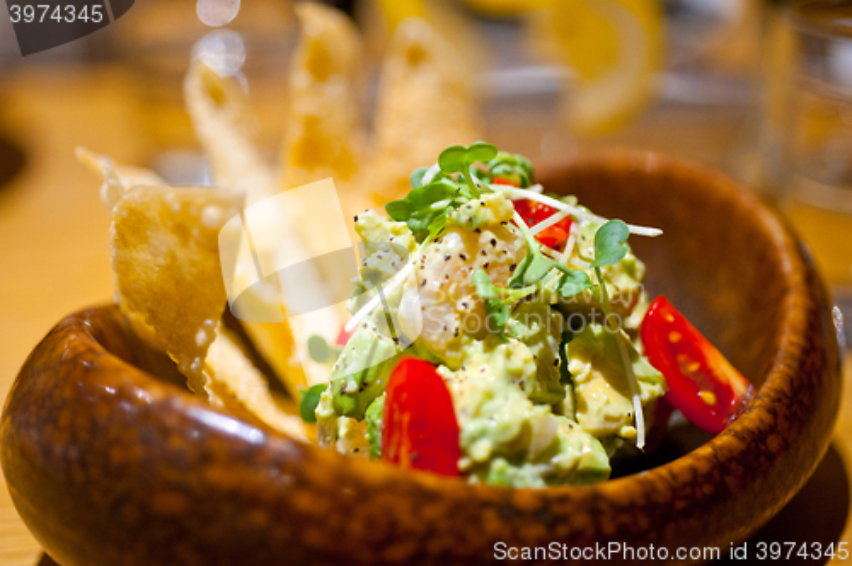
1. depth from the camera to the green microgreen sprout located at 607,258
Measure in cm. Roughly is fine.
20
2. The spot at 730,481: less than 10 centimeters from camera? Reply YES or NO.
NO
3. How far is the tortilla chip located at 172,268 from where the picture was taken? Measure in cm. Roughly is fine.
21
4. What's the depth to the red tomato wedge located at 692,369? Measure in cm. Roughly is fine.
21
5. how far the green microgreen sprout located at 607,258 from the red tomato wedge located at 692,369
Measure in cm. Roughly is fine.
3
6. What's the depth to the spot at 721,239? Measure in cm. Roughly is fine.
26
